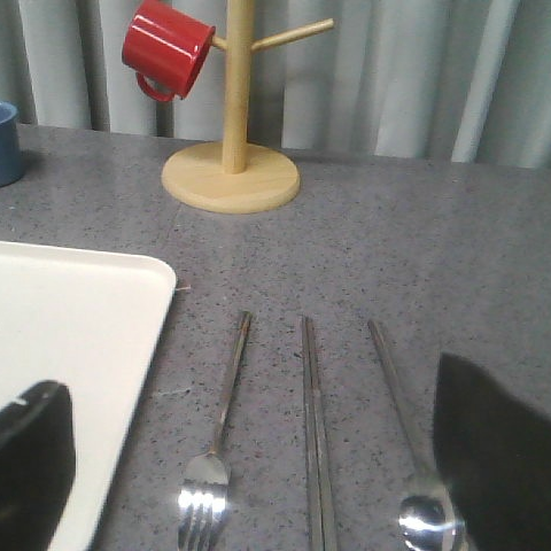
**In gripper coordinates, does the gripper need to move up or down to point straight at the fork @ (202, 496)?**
Down

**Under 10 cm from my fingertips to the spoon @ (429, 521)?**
No

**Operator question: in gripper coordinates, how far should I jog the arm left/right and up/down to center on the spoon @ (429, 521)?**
Right 9.3 cm, down 16.4 cm

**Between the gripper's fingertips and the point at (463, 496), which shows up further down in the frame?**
The point at (463, 496)

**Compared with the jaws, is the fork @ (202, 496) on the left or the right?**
left

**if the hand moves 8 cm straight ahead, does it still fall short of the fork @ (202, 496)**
Yes

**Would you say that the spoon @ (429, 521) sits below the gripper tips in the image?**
Yes

